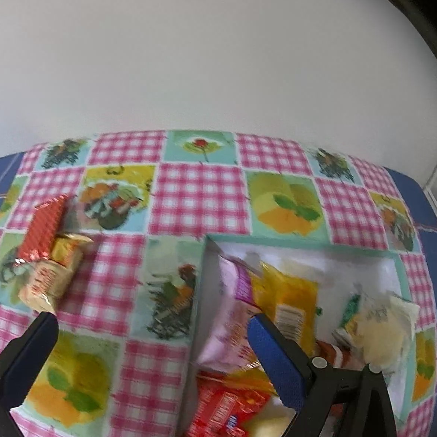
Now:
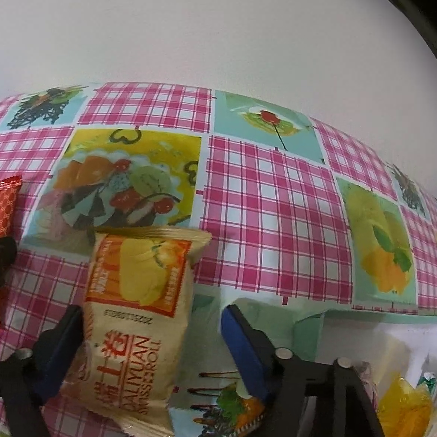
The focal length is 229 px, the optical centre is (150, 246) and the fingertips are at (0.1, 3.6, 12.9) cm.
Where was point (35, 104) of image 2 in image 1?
[57, 152]
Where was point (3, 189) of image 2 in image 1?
[53, 204]
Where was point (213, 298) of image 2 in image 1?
[158, 241]
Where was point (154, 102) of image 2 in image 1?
[129, 147]
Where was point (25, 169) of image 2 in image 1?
[60, 192]
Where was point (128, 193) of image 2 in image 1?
[117, 199]
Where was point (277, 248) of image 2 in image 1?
[194, 215]
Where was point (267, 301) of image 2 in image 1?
[187, 240]
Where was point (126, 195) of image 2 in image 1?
[116, 200]
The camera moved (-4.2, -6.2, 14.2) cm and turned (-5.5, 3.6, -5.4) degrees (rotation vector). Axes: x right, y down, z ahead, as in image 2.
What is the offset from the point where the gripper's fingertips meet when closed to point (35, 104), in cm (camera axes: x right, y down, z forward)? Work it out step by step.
Match in image 1: (57, 152)
Lens distortion: too large to triangulate
Depth by eye ≈ 20.8 cm
Right of the camera ≈ -13.8 cm
Down from the camera ≈ -17.0 cm
From the fingertips = (right, down, depth) - fingertips = (-13.8, -17.0, 20.8) - (0.1, 3.6, 12.9) = (-13.9, -20.6, 7.9) cm
Is that point where the fingertips would close? no
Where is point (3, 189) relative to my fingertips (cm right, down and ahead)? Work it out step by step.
Match in image 1: (53, 204)
Lens distortion: too large to triangulate
Depth by eye ≈ 14.6 cm
Right of the camera ≈ -11.4 cm
Down from the camera ≈ -4.4 cm
From the fingertips = (right, down, depth) - fingertips = (-11.4, -4.4, 14.6) - (0.1, 3.6, 12.9) = (-11.5, -8.0, 1.7) cm
Is that point where the fingertips would close? no
